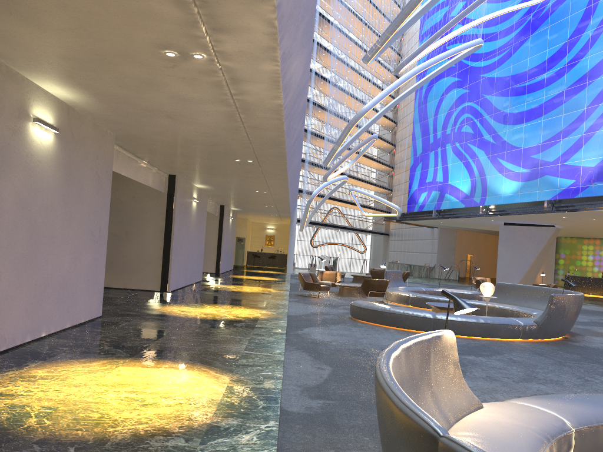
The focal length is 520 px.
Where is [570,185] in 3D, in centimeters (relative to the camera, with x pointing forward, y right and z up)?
(2596, 1340, 292)

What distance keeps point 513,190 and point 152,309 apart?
24.5 m

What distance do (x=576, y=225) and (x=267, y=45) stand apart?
3061cm

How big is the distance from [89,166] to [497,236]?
163ft

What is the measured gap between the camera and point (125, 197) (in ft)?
50.0

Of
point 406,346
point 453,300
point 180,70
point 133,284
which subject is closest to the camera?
point 406,346

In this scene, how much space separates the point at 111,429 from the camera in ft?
13.7

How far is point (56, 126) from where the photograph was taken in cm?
747

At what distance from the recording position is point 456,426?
3.55 meters

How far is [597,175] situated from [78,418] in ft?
85.2

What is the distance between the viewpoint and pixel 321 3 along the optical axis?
45375 millimetres

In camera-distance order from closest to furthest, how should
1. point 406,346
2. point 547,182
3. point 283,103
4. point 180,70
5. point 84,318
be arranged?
1. point 406,346
2. point 180,70
3. point 283,103
4. point 84,318
5. point 547,182

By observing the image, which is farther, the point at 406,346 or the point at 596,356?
the point at 596,356

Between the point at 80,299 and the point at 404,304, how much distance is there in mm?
10064

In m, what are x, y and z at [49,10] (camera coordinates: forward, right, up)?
(4.53, -2.18, 2.03)

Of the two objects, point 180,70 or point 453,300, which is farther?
point 180,70

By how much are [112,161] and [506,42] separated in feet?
94.5

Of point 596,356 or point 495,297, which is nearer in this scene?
point 596,356

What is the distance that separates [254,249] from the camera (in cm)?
4288

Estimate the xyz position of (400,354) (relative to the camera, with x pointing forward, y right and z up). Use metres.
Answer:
(3.12, 0.59, -0.66)

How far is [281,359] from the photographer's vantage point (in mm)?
7222

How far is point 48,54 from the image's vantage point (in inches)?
223

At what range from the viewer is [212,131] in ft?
29.6
